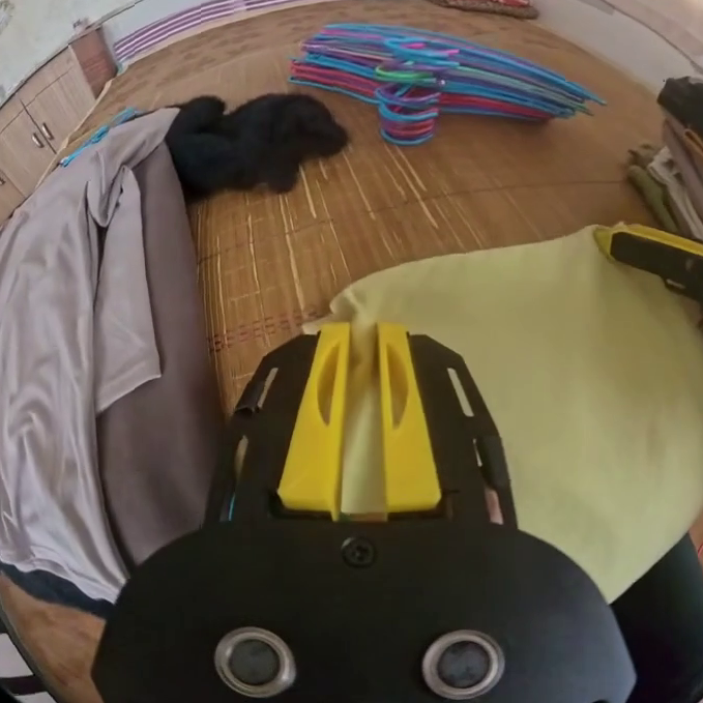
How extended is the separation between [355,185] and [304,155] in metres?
0.076

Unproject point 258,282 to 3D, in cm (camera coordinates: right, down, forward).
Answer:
(-8.8, -6.3, 26.2)

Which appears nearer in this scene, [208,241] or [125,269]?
[125,269]

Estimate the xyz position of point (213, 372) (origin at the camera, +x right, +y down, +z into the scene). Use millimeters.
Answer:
(-115, 19, 231)

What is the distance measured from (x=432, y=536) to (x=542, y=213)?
0.362 metres

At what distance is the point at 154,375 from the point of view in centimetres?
20.1

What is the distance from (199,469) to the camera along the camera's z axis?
0.625ft

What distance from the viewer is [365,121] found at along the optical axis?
344 mm

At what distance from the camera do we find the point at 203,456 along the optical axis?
0.195 metres

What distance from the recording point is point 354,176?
302mm

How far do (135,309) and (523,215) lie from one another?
0.406 meters

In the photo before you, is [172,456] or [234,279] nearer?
[172,456]

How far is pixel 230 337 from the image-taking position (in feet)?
0.809

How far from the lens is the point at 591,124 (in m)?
0.355

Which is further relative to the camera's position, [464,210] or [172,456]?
[464,210]

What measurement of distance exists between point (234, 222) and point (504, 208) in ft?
1.001

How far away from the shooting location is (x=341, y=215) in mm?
282

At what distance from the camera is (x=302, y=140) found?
0.279 metres

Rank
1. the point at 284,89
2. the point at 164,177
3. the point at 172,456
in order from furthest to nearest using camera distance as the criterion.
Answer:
the point at 284,89 → the point at 164,177 → the point at 172,456

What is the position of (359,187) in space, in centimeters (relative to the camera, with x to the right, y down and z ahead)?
(0.7, -18.2, 29.5)

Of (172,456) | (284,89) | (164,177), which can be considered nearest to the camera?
(172,456)

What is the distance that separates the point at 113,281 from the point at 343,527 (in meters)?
0.293

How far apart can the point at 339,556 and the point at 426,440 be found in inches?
1.49
